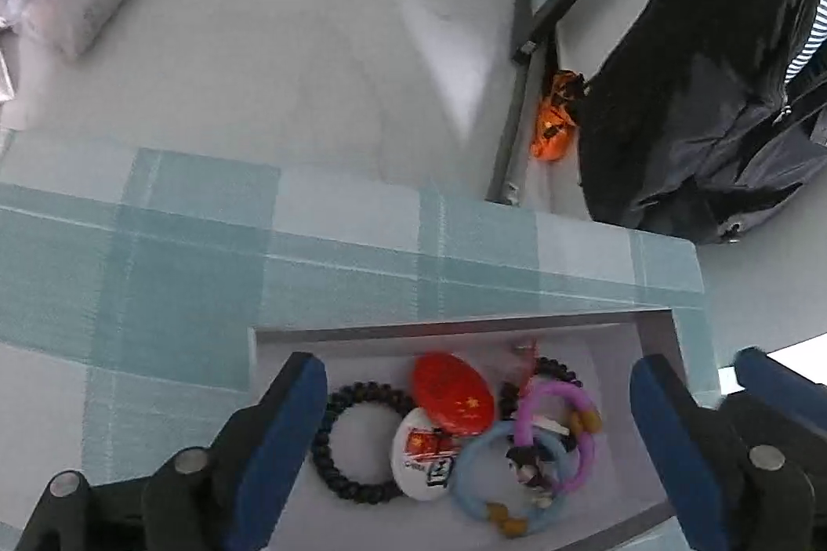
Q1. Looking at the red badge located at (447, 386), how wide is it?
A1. 0.043 meters

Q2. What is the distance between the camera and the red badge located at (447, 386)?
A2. 0.199 meters

